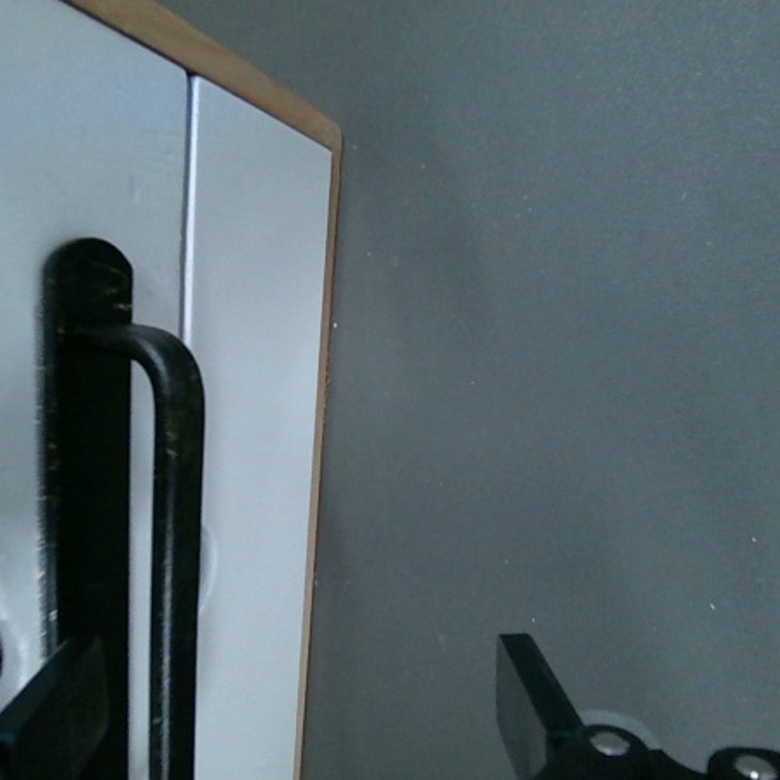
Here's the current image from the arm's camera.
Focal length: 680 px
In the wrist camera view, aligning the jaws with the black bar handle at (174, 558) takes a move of 0.032 metres left and 0.028 metres up.
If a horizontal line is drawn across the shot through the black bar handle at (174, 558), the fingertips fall below it.
